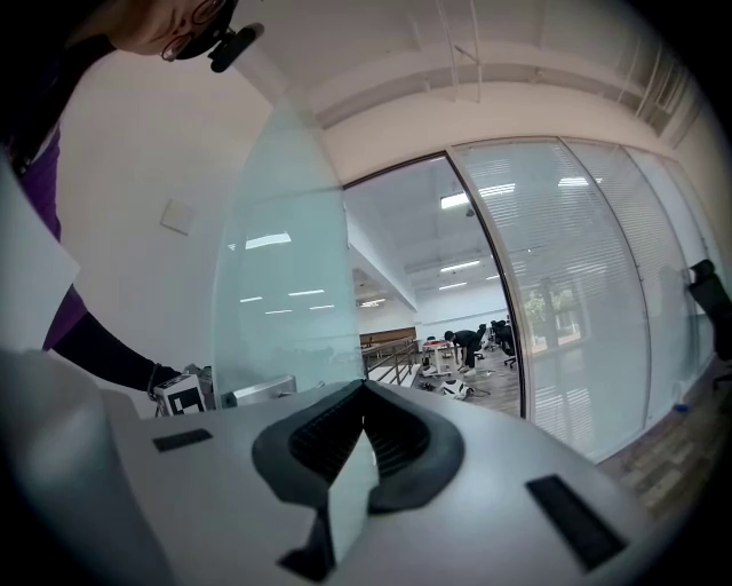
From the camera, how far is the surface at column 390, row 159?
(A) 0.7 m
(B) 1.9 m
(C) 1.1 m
(C)
